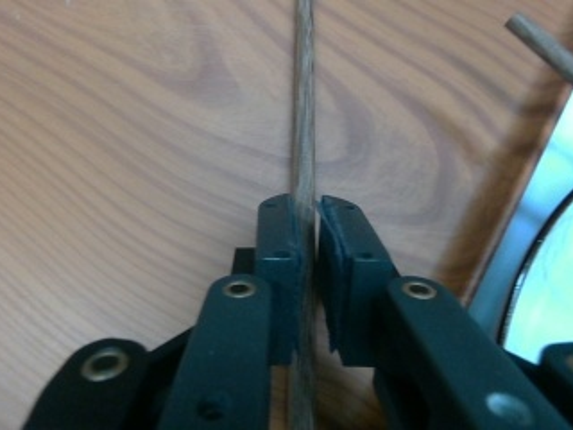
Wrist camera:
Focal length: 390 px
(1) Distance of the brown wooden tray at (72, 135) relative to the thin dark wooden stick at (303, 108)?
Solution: Roughly 7.2 centimetres
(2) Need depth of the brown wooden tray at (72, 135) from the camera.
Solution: Roughly 11.5 centimetres
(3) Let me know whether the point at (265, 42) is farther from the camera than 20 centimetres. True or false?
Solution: False
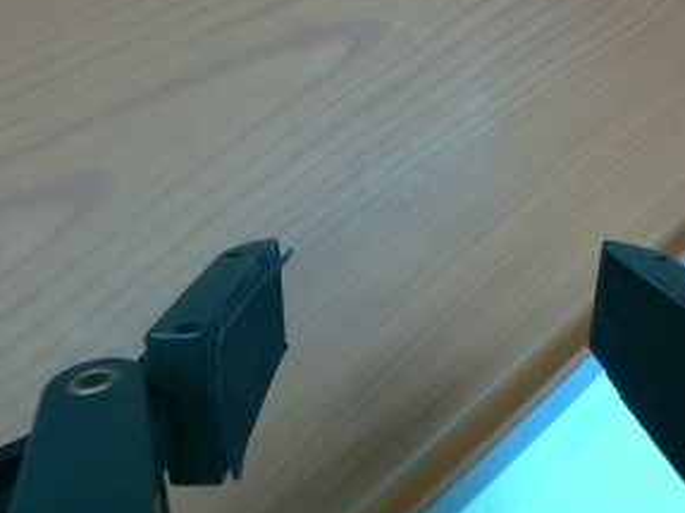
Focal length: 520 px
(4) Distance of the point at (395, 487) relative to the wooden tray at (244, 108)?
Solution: Roughly 11.7 centimetres
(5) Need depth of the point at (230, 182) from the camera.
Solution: Roughly 15.4 centimetres
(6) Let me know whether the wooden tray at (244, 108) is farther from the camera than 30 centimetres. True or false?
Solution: False
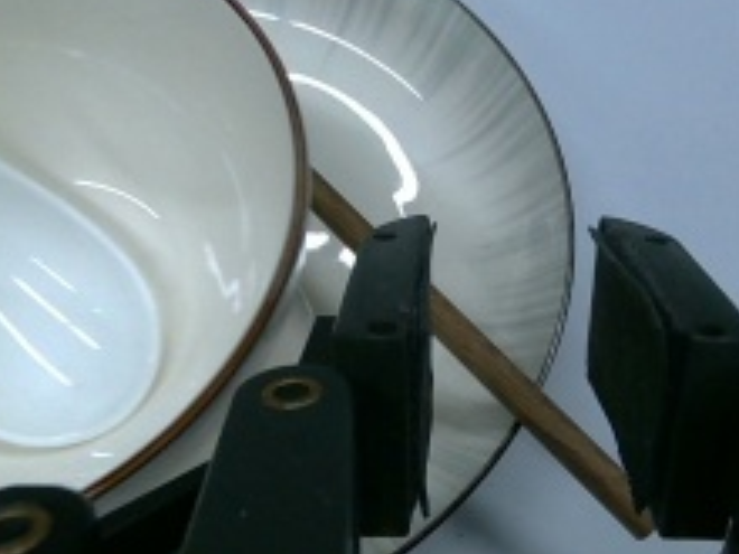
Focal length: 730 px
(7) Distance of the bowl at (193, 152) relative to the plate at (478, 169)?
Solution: Roughly 7.1 centimetres
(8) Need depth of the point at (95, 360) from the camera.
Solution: Roughly 15.5 centimetres
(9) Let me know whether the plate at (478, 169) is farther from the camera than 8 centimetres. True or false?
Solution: True
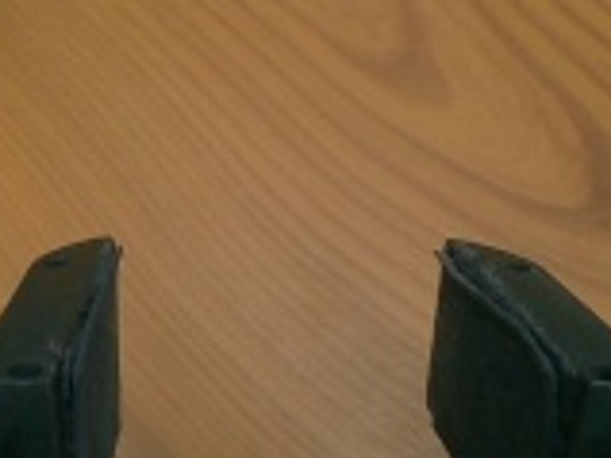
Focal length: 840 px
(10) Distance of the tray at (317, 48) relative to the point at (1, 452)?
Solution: Roughly 14.9 centimetres
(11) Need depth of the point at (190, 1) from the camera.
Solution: Roughly 20.4 centimetres
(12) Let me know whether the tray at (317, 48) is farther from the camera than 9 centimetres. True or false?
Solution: True
